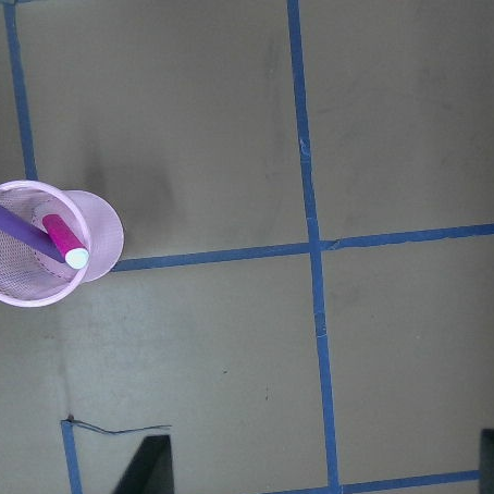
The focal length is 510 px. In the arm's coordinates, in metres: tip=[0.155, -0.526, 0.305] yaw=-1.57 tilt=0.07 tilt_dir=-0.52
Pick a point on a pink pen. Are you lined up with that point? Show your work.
Pink pen: at (71, 247)
Spot straight below the gripper: (287, 306)
Error right in the picture ≈ -0.154 m
Error up in the picture ≈ 0.061 m
Picture right, in the arm's axes = (cos(yaw), sin(yaw)) = (cos(-1.57), sin(-1.57)) = (0.001, -1.000)
Picture up, in the arm's axes = (-sin(yaw), cos(yaw)) = (1.000, 0.001)
Move = error right × picture right + error up × picture up = -0.154 × (0.001, -1.000) + 0.061 × (1.000, 0.001) = (0.061, 0.154) m
Target = tip + move = (0.155, -0.526) + (0.061, 0.154) = (0.216, -0.372) m
Distance to move = √(0.061² + 0.154²) = 0.166 m
Lined up (within 0.02 m)? 0.166 ≥ 0.02, so no
